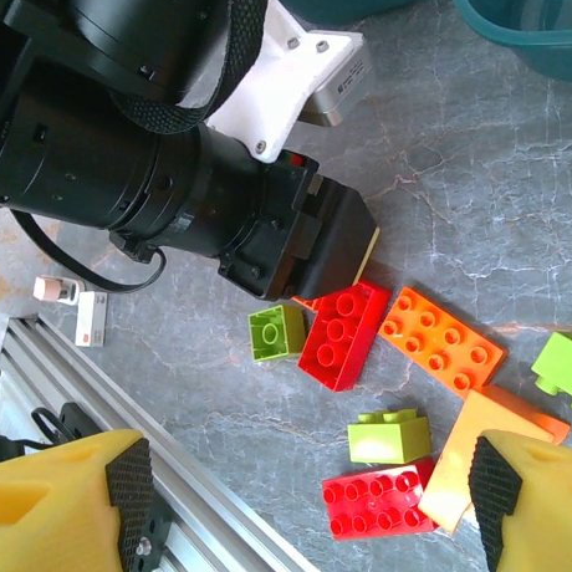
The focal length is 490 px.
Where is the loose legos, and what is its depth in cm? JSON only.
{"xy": [384, 438], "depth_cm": 24.2}
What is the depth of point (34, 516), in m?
0.060
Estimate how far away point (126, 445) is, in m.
0.082
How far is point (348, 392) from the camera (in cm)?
29.6
